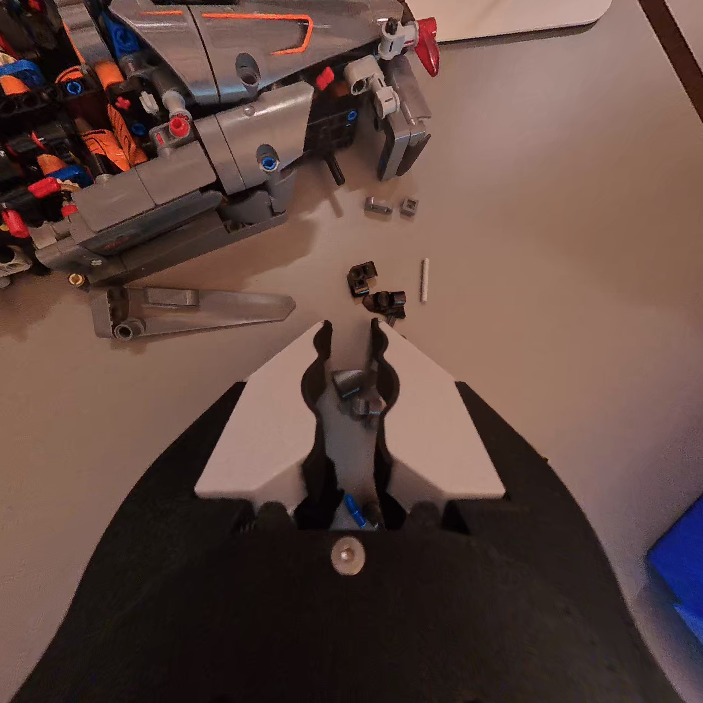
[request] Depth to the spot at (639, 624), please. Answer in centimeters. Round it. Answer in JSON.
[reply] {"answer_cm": 17}
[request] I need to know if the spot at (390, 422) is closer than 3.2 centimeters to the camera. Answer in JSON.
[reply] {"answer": false}
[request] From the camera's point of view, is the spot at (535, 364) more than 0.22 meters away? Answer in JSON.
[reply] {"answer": false}
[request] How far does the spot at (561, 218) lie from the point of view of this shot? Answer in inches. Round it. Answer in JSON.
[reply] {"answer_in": 7}
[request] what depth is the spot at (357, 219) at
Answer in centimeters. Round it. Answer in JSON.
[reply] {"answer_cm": 16}
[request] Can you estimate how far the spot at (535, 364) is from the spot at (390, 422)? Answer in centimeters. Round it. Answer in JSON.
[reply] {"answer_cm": 13}
